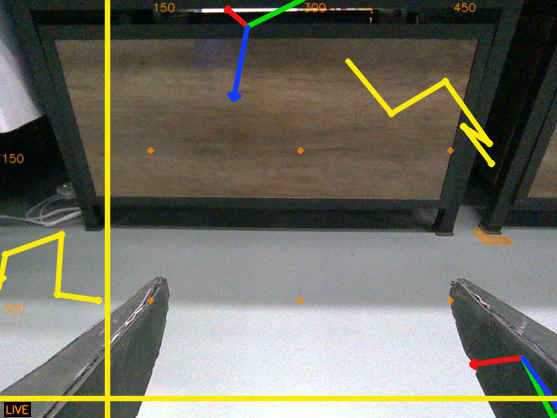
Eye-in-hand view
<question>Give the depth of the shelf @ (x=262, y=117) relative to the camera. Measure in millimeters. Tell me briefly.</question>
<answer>851 millimeters from the camera.</answer>
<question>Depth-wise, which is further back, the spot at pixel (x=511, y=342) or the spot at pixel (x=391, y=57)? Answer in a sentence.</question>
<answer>I think the spot at pixel (x=391, y=57).</answer>
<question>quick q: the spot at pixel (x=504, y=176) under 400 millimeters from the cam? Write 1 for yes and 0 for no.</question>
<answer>0</answer>
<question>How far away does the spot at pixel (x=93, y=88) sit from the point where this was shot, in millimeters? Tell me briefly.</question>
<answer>Roughly 826 millimeters from the viewpoint.</answer>
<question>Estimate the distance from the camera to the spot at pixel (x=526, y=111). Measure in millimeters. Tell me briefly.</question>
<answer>863 millimeters from the camera.</answer>
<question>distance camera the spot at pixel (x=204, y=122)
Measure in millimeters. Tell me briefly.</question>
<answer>Somewhere near 862 millimeters.</answer>
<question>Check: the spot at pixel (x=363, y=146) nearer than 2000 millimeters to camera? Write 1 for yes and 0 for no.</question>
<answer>1</answer>
